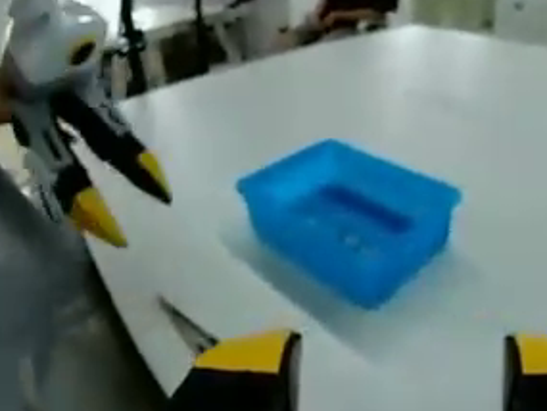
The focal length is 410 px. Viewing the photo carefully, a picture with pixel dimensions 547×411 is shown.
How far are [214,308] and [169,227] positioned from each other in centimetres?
13.3

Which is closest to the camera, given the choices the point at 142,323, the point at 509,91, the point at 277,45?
the point at 142,323

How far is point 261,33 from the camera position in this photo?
2473 mm

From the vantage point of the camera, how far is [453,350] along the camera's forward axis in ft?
0.813

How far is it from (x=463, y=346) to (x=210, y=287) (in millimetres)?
207

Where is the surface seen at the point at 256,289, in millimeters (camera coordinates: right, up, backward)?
(-17, -69, -336)

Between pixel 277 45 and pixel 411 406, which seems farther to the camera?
pixel 277 45

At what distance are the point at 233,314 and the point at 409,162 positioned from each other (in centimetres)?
28.4

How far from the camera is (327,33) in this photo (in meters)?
2.272

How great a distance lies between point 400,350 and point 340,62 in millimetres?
774

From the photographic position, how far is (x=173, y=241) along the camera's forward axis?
0.408 metres

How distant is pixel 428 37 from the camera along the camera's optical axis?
3.482 ft

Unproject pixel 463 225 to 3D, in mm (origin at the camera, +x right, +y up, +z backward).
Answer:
(176, -23, -353)

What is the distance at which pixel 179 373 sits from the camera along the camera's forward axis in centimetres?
27.5

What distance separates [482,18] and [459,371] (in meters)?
3.412

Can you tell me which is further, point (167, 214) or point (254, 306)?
point (167, 214)

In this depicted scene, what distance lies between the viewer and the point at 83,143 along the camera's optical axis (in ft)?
2.201

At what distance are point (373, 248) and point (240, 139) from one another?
12.03 inches

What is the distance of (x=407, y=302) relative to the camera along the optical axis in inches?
11.55

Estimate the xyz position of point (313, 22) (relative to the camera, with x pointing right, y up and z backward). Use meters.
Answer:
(0.210, 1.120, -2.322)

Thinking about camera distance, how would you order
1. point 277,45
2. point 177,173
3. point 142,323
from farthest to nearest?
point 277,45 > point 177,173 > point 142,323

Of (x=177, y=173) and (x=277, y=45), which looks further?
(x=277, y=45)

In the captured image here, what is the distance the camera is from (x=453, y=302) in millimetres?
283
